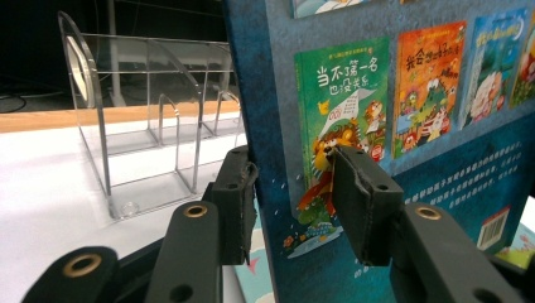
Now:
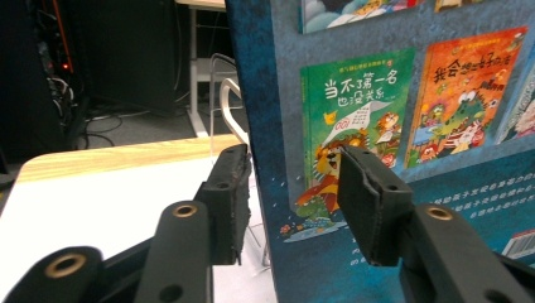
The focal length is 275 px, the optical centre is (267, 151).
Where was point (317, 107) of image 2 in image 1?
moved
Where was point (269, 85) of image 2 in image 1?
moved
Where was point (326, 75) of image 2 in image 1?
moved
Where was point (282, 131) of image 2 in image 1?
moved
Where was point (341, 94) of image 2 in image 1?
moved
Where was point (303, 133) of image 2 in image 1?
moved
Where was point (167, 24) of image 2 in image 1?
out of view
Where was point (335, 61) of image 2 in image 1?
moved
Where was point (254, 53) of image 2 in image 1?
moved
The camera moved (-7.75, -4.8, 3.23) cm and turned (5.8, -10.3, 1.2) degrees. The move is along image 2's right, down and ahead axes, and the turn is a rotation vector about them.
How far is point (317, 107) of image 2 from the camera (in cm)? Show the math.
In image 1: it moved, so can't triangulate
Depth ≈ 8.8 cm
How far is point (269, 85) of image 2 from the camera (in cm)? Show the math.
In image 1: it moved, so can't triangulate
Depth ≈ 8.0 cm
